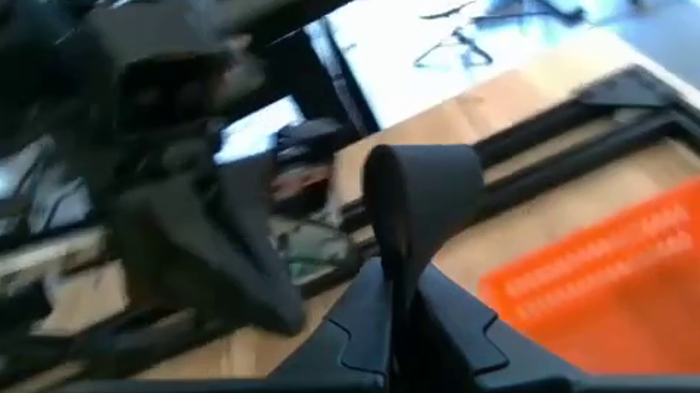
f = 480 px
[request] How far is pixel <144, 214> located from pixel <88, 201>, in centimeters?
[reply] Roughly 3.2 cm.
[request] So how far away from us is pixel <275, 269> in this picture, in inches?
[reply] Roughly 7.4 in.
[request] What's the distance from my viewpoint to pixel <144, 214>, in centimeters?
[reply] Roughly 18.1 cm.
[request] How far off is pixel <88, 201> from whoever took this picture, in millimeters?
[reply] Roughly 195 mm.
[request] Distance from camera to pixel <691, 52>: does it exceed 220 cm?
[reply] No.
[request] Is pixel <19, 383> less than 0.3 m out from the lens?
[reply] No.
